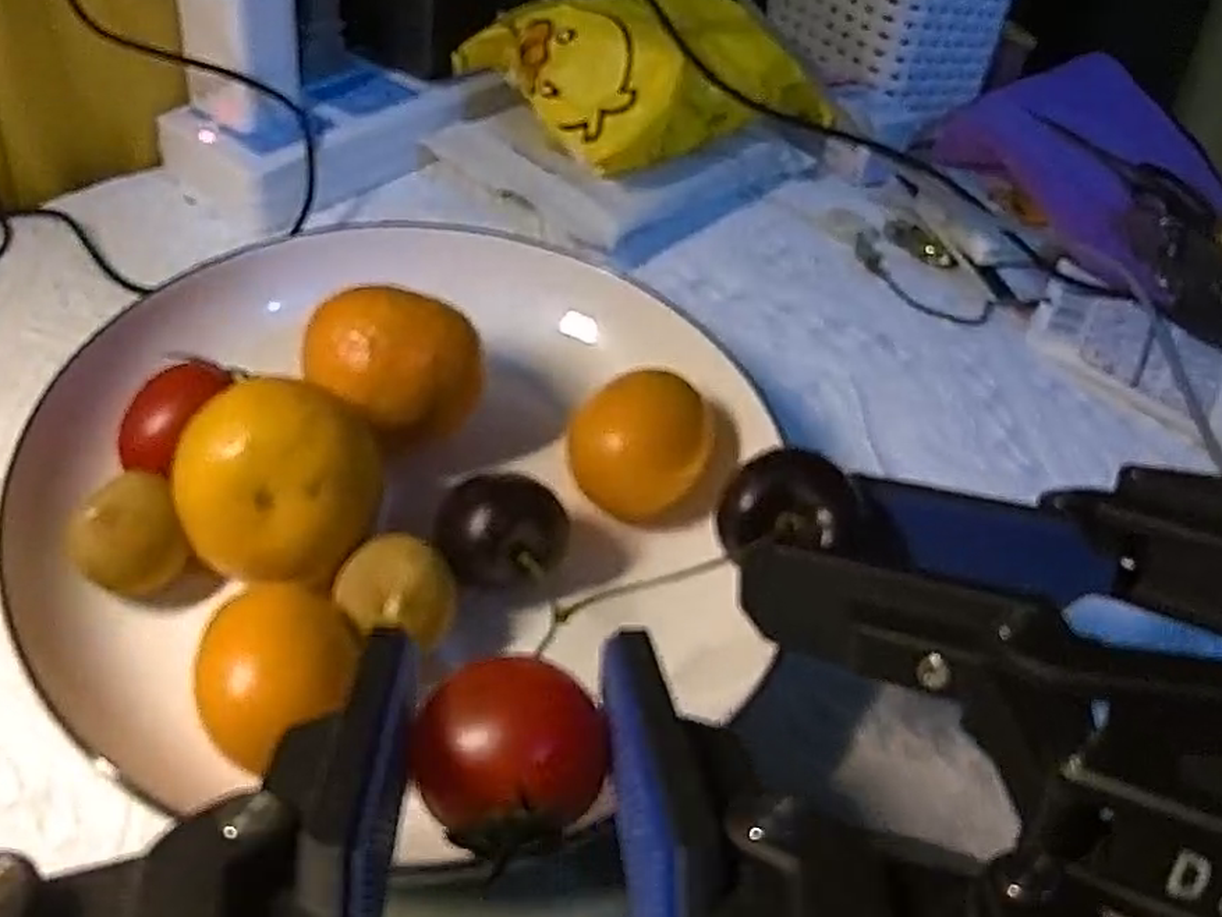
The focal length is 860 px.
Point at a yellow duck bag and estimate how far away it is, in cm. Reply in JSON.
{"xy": [633, 81], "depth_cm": 27.3}
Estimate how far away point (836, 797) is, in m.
0.162
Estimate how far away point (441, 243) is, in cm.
24.0
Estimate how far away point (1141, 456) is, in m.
0.241
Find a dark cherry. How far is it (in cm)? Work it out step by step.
Pixel: (500, 527)
Endpoints: (432, 533), (569, 533)
Span in the image = 569 - 432 = 137 px
Real span ~ 2.8 cm
Distance = focal length * real span / span in the image = 860 * 2.8 / 137 = 17.6 cm
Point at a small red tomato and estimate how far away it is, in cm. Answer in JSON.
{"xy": [165, 414], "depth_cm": 18.2}
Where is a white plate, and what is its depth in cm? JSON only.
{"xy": [622, 324], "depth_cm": 22.9}
